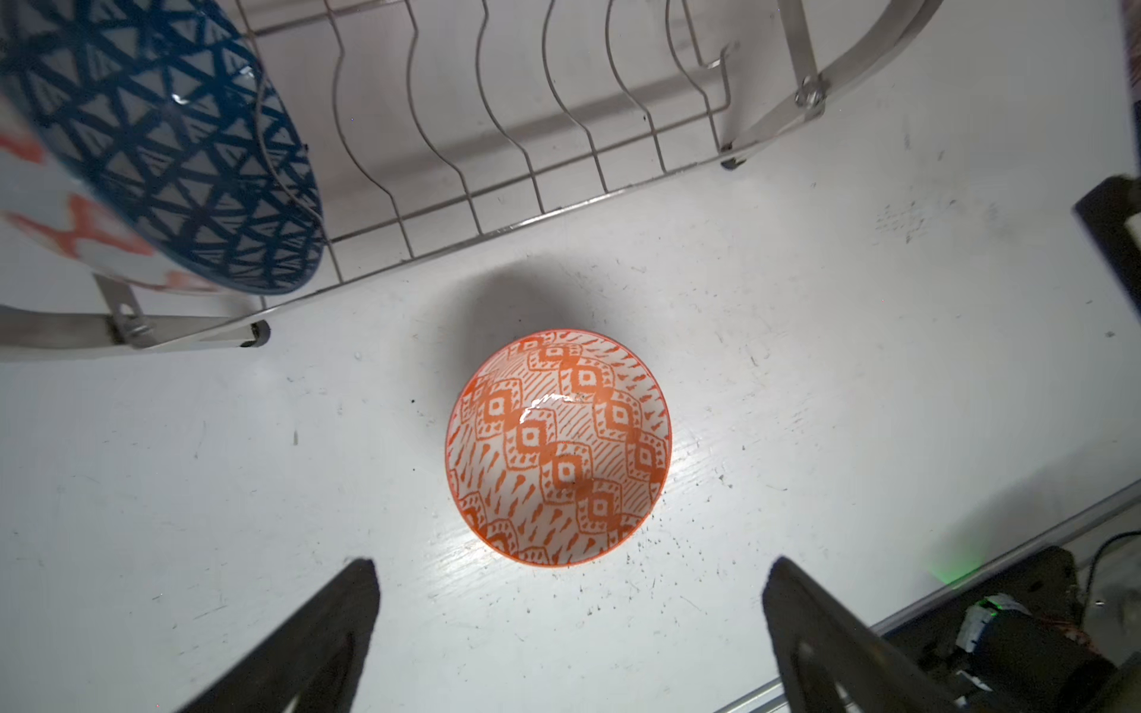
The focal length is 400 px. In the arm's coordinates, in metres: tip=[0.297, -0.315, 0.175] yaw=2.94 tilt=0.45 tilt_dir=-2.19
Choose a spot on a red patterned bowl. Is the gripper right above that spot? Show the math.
Red patterned bowl: at (560, 417)
Spot straight below the gripper: (516, 421)
Error right in the picture ≈ 0.029 m
Error up in the picture ≈ 0.000 m
Picture right, in the arm's axes = (cos(yaw), sin(yaw)) = (cos(2.94), sin(2.94)) = (-0.980, 0.200)
Picture up, in the arm's axes = (-sin(yaw), cos(yaw)) = (-0.200, -0.980)
Move = error right × picture right + error up × picture up = 0.029 × (-0.980, 0.200) + 0.000 × (-0.200, -0.980) = (-0.028, 0.006) m
New position = tip + move = (0.297, -0.315) + (-0.028, 0.006) = (0.269, -0.309) m
Distance to move = √((-0.028)² + 0.006²) = 0.029 m
Lined up (within 0.02 m)? 0.029 ≥ 0.02, so no
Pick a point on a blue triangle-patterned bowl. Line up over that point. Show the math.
Blue triangle-patterned bowl: at (132, 80)
Spot straight below the gripper: (516, 421)
Error right in the picture ≈ -0.147 m
Error up in the picture ≈ 0.143 m
Picture right, in the arm's axes = (cos(yaw), sin(yaw)) = (cos(2.94), sin(2.94)) = (-0.980, 0.200)
Picture up, in the arm's axes = (-sin(yaw), cos(yaw)) = (-0.200, -0.980)
Move = error right × picture right + error up × picture up = -0.147 × (-0.980, 0.200) + 0.143 × (-0.200, -0.980) = (0.115, -0.170) m
New position = tip + move = (0.297, -0.315) + (0.115, -0.170) = (0.412, -0.485) m
Distance to move = √(0.115² + (-0.170)²) = 0.205 m
Already lined up (within 0.02 m)? 0.205 ≥ 0.02, so no
